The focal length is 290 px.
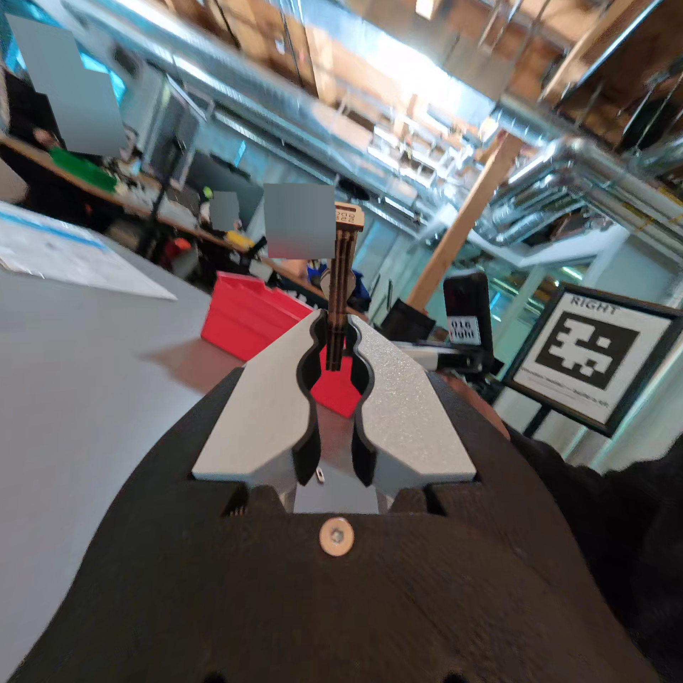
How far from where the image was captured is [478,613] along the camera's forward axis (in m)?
0.042

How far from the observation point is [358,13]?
6.735ft

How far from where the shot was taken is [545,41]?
2.359m

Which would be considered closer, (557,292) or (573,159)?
(557,292)

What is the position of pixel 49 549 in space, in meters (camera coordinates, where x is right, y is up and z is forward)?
(-0.138, -0.098, 0.135)

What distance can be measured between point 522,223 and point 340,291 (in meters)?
4.093

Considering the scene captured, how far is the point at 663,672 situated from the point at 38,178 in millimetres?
2992

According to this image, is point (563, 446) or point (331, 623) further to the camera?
point (563, 446)

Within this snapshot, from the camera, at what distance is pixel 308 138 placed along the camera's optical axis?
15.784 feet

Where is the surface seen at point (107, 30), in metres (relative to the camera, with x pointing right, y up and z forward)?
(-3.839, 5.100, 4.703)

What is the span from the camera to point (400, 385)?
88 millimetres

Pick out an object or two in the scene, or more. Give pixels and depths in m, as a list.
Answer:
- red bin [255,314]: 0.424 m

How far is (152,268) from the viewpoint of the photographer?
2.123ft

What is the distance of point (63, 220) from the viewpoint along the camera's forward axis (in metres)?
2.023

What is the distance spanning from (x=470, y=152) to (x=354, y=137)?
2312 mm

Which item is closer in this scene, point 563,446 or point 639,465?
point 639,465

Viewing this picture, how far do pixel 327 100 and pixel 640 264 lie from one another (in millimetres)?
4480

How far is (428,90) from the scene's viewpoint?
2310mm
